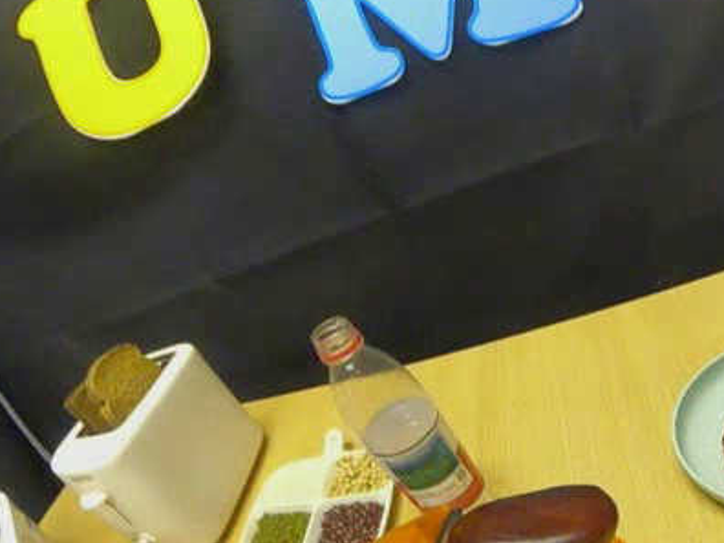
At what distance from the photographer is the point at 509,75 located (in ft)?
2.04

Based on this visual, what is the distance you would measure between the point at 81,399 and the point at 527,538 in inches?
21.95

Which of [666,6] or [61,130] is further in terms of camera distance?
[61,130]

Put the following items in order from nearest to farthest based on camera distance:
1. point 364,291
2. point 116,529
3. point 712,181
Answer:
point 116,529
point 712,181
point 364,291

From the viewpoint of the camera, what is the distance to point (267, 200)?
74.4 cm

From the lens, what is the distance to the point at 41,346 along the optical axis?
3.062 ft

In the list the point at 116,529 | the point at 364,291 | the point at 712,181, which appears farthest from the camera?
the point at 364,291

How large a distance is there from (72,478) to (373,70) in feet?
1.94

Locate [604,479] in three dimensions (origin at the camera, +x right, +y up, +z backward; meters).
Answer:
(0.176, -0.182, -0.392)

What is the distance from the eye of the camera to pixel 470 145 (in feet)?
2.17

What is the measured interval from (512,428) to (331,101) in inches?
18.29

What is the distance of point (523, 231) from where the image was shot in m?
0.69

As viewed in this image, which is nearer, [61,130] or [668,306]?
[668,306]

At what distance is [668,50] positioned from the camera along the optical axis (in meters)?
0.56

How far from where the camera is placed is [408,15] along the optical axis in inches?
24.51

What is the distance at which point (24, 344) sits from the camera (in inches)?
36.83

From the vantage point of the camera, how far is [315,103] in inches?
27.00

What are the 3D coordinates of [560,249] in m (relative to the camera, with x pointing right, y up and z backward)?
(0.240, 0.030, -0.684)

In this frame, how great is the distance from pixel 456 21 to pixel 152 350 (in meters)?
0.69

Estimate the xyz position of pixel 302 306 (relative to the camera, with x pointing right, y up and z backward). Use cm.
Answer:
(-8.1, -5.3, -79.0)

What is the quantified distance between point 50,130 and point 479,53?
2.075ft

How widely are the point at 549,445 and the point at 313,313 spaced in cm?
41.2

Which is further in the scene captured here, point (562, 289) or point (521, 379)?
point (562, 289)
